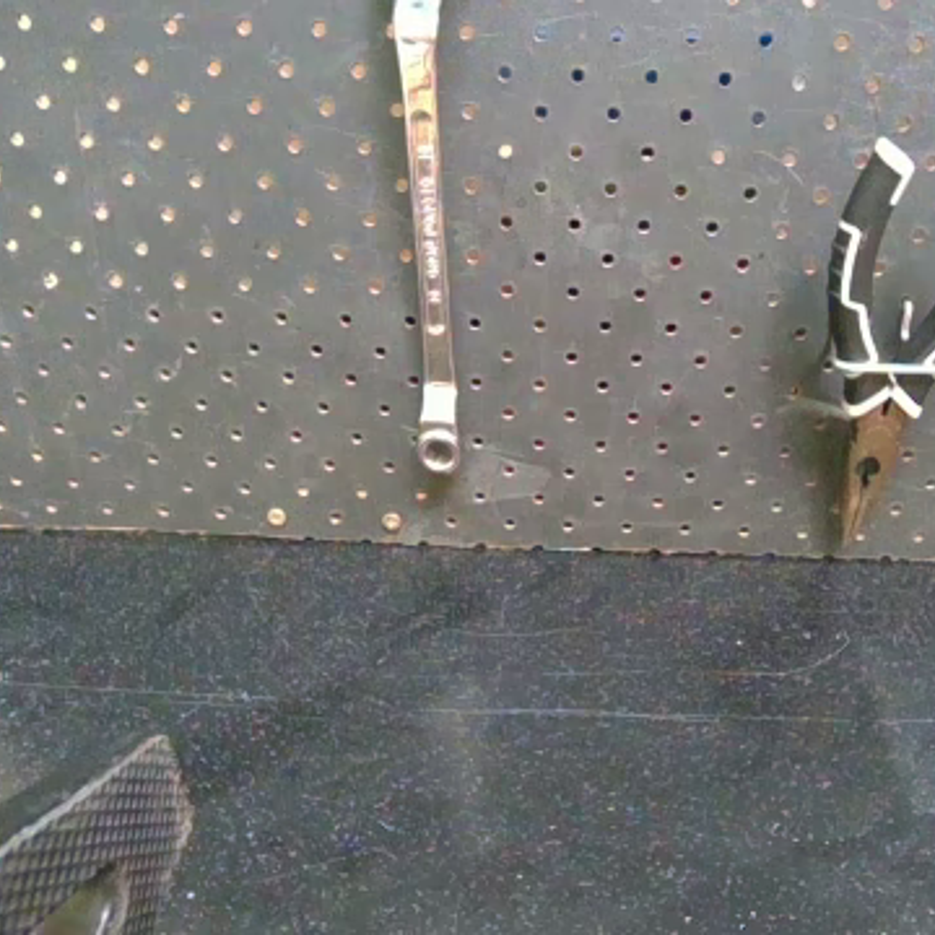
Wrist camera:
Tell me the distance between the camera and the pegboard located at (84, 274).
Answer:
Approx. 333 mm
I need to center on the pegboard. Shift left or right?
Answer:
Left
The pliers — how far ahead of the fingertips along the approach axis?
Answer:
Approx. 231 mm
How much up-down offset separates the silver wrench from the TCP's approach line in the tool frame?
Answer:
75 mm up
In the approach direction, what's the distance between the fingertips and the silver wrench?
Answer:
Approx. 233 mm
